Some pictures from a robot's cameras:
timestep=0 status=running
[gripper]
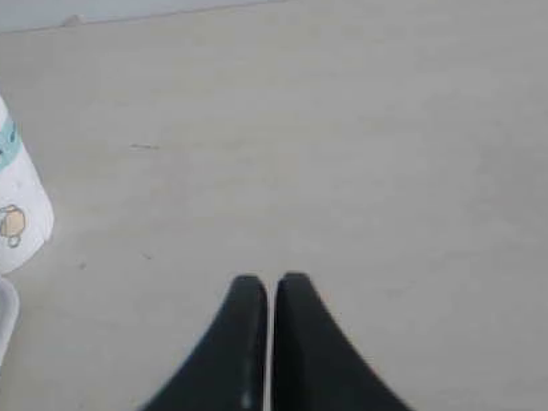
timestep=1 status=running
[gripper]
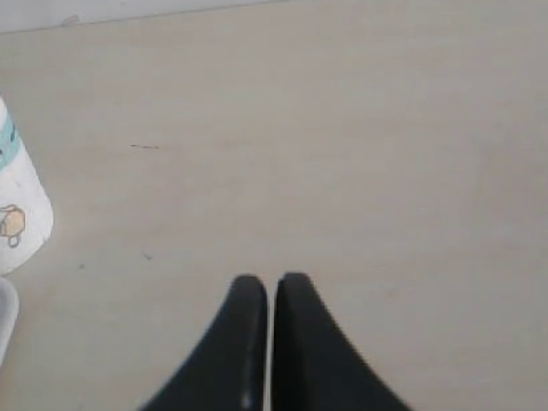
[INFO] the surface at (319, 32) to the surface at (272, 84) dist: 97 millimetres
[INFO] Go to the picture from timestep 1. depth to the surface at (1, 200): 378 millimetres
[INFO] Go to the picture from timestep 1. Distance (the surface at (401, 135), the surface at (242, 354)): 390 millimetres
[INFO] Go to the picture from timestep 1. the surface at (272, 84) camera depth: 539 millimetres
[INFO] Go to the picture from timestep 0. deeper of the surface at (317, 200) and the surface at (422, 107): the surface at (422, 107)
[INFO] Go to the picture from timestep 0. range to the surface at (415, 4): 619 millimetres
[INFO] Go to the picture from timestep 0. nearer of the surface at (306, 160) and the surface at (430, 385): the surface at (430, 385)
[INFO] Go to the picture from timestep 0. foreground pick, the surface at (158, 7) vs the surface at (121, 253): the surface at (121, 253)
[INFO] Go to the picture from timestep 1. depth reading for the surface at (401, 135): 461 millimetres
